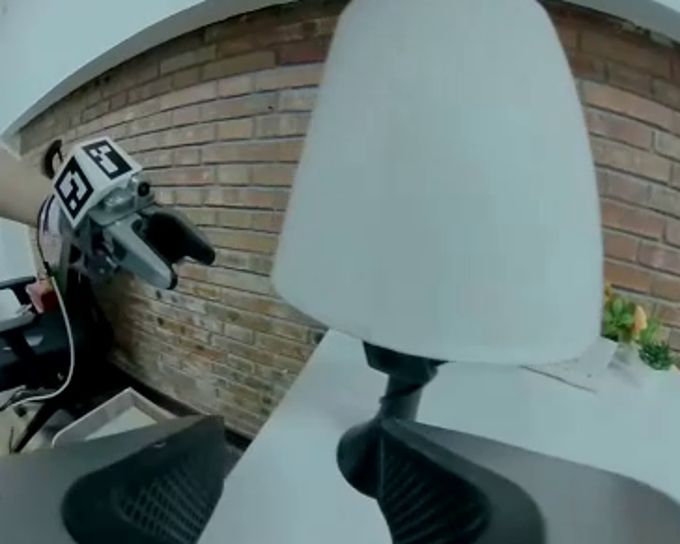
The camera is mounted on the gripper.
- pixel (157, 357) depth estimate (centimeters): 102
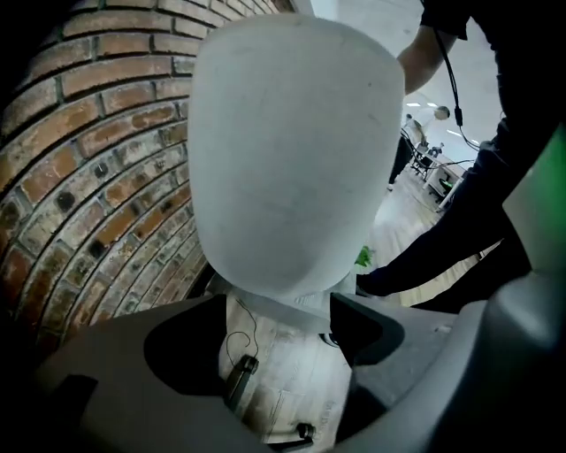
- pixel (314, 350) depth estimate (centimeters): 45
